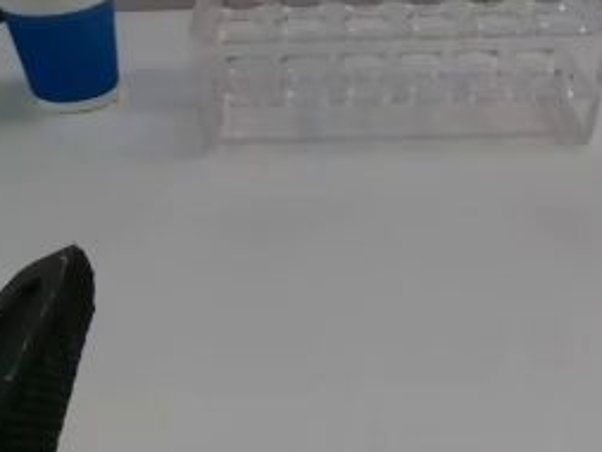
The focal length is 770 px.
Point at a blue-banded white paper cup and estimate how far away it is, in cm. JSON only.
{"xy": [58, 5], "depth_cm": 45.8}
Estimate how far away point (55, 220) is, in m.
0.412
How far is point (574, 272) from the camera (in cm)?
36.8
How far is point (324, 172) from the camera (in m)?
0.444
